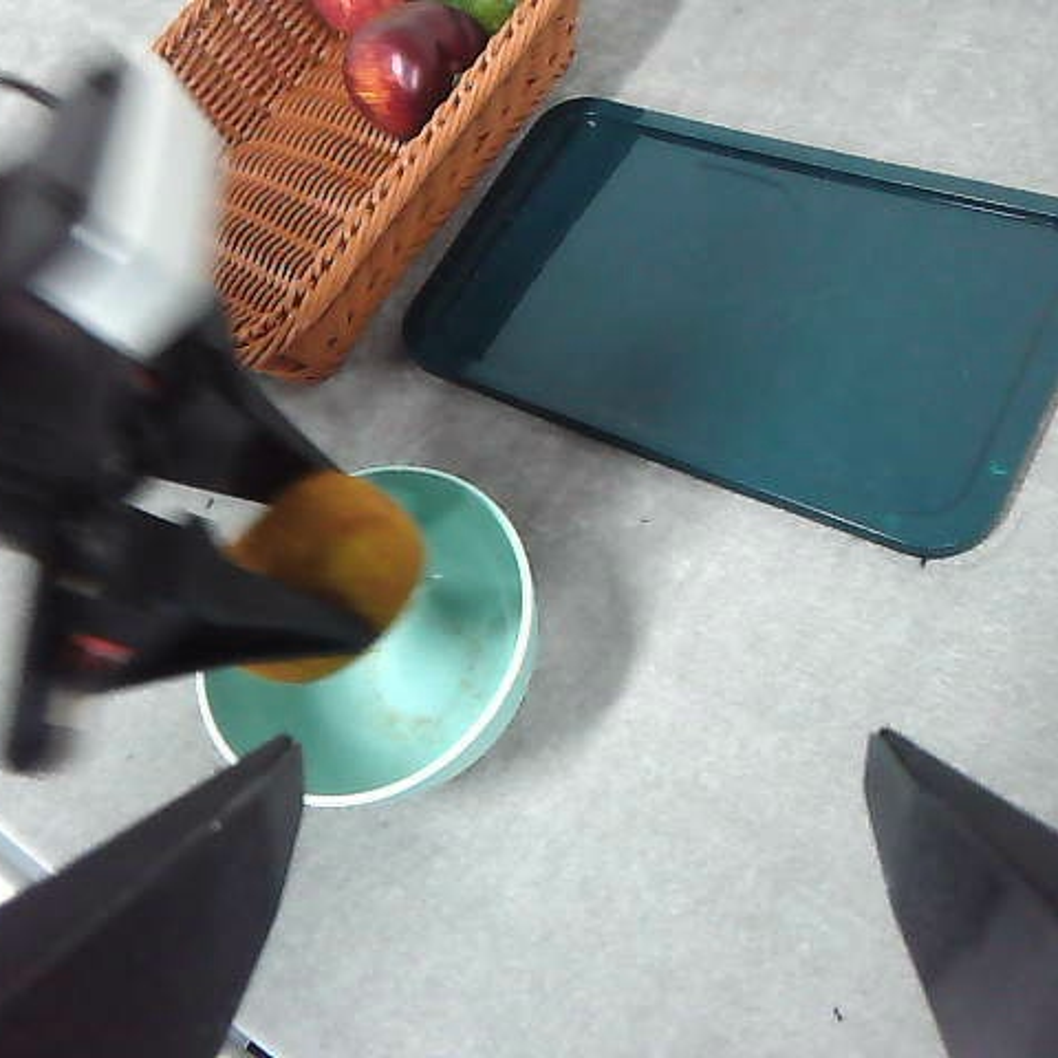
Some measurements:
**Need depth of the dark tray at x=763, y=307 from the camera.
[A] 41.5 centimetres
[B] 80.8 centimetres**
[A] 41.5 centimetres

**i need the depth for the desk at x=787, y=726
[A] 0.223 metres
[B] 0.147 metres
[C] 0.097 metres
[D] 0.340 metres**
[D] 0.340 metres

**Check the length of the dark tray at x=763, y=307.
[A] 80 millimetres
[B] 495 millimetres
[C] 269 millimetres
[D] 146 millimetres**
[C] 269 millimetres

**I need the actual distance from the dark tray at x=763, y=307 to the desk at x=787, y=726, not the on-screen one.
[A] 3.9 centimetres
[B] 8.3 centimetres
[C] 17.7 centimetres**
[C] 17.7 centimetres

